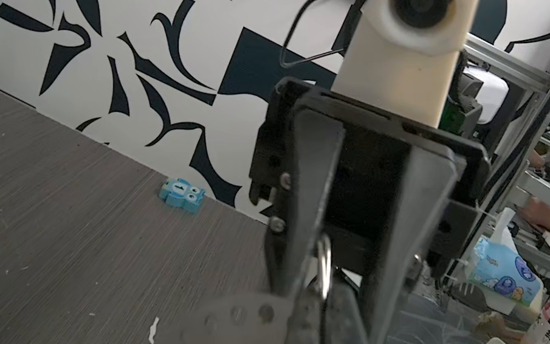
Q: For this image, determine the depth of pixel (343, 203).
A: 18.6 cm.
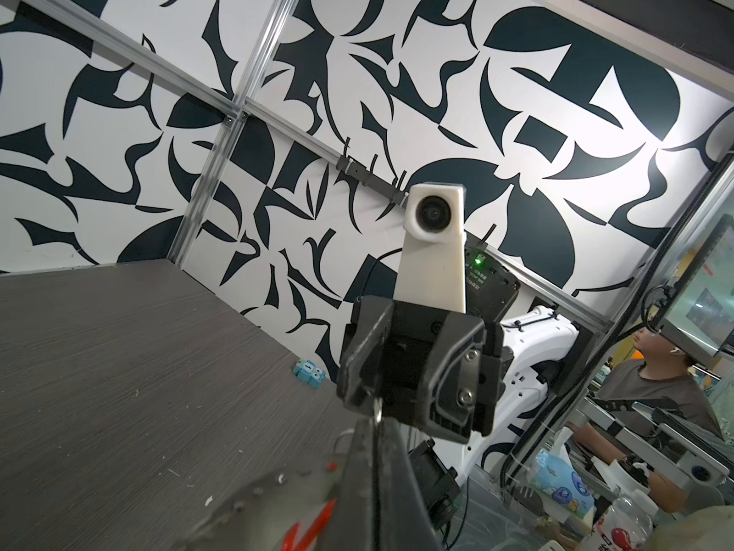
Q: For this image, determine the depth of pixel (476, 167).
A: 70.0 cm.
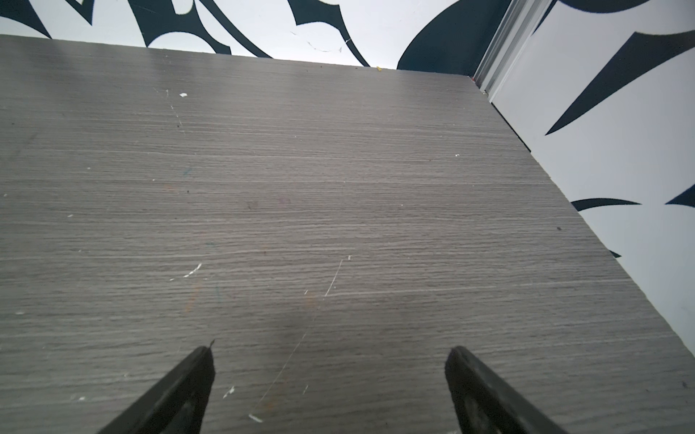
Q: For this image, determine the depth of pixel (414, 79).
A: 36.8 cm.
